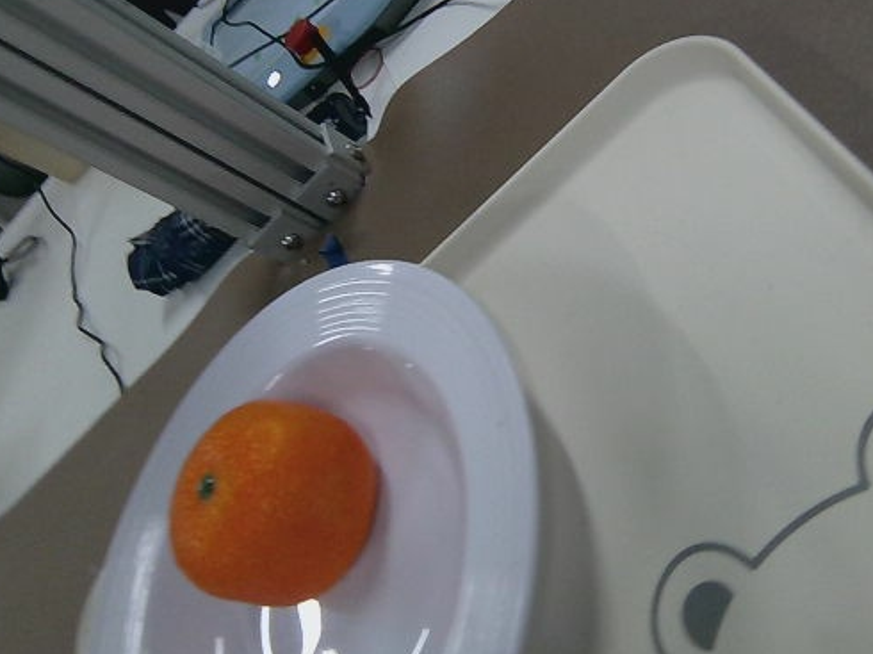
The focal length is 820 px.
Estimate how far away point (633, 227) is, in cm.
28.6
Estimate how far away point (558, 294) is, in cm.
29.5
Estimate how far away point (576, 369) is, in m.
0.276
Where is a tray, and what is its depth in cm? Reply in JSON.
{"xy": [829, 474], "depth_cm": 21.2}
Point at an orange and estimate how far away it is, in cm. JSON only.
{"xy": [275, 489], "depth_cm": 27.4}
